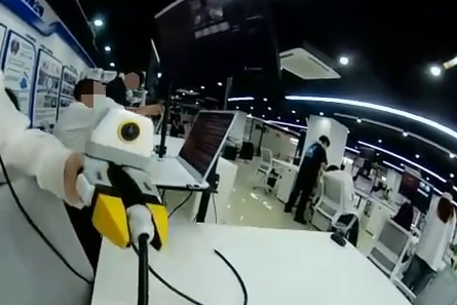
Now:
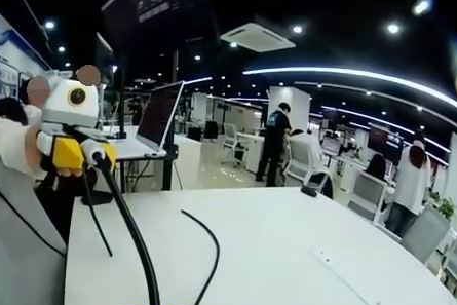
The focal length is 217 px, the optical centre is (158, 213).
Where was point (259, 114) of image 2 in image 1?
[295, 141]
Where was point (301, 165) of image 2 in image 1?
[332, 203]
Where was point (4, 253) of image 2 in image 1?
[30, 283]
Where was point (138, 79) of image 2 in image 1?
[180, 89]
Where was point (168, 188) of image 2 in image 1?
[203, 219]
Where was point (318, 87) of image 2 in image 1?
[357, 122]
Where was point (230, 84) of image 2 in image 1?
[271, 107]
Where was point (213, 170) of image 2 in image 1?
[243, 193]
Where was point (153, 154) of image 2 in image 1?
[195, 185]
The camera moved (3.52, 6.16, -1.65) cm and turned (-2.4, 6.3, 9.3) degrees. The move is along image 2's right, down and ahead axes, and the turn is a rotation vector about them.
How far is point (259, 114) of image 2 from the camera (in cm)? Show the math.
In image 1: (295, 141)
Lens distortion: too large to triangulate
Depth ≈ 486.7 cm
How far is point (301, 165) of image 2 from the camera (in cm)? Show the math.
In image 1: (332, 203)
Lens distortion: too large to triangulate
Depth ≈ 224.6 cm
